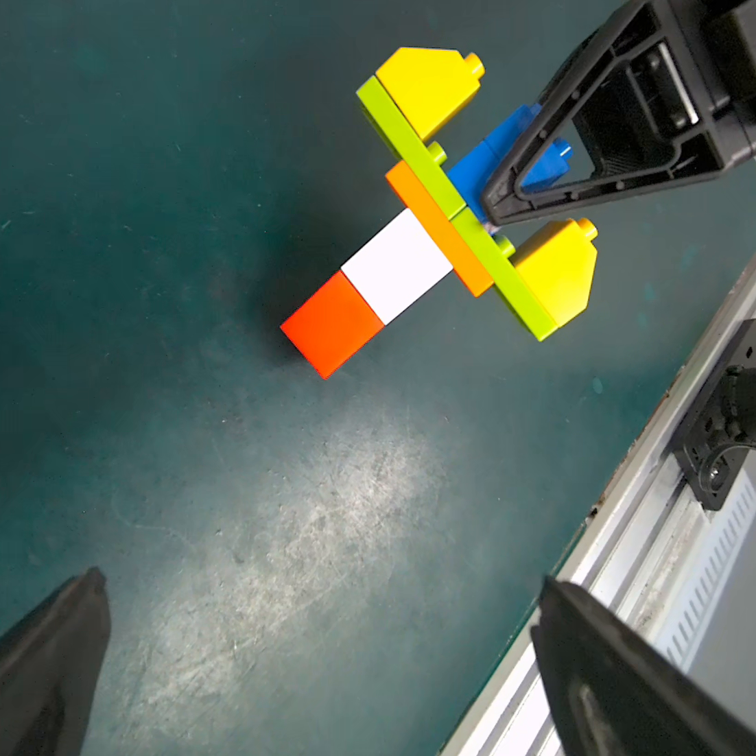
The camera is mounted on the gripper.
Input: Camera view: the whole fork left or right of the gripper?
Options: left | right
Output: right
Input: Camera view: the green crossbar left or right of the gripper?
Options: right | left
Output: right
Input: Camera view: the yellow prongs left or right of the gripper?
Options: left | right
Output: right
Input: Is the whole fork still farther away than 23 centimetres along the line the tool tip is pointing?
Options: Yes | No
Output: No
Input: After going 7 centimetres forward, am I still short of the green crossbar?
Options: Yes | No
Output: Yes
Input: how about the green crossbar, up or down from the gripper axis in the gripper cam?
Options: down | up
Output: up
